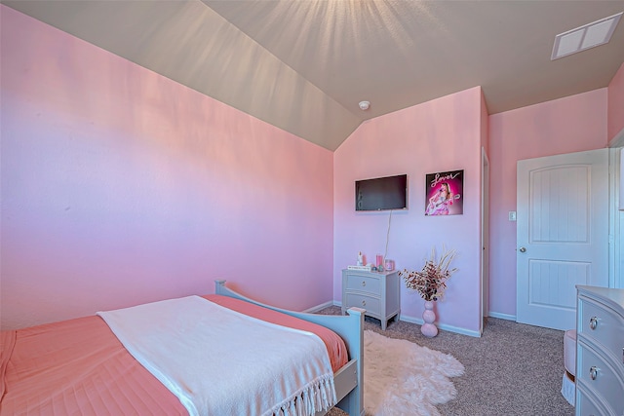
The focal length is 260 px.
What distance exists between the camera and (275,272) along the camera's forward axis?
2934 millimetres

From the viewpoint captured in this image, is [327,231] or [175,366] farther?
[327,231]

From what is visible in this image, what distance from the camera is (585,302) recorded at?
134 centimetres

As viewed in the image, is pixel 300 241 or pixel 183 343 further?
pixel 300 241

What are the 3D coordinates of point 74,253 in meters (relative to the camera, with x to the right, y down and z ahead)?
(-1.48, 0.29, 1.62)

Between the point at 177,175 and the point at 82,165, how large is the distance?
0.60 metres

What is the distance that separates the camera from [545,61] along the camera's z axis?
2334 millimetres

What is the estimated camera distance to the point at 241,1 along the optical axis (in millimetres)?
1713

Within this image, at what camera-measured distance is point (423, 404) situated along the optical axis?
5.36 ft

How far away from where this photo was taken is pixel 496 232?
3.36m

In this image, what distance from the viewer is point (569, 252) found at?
286 centimetres

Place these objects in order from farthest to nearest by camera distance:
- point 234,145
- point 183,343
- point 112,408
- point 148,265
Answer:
point 234,145 → point 148,265 → point 183,343 → point 112,408

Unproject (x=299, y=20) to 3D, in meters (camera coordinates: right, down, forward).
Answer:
(-0.09, -1.36, 1.88)

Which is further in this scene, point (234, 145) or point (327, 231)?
point (327, 231)

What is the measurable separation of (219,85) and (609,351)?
9.77 feet

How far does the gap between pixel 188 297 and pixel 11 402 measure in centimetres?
115

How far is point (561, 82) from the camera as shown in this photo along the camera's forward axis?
265 cm

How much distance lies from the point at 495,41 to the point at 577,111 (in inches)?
67.8

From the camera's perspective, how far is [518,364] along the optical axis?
213cm

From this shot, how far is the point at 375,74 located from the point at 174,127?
1919 millimetres

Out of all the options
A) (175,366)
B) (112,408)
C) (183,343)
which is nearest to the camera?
(112,408)

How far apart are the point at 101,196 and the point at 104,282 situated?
0.57 metres

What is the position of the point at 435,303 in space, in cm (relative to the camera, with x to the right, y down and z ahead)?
(139, 107, 292)
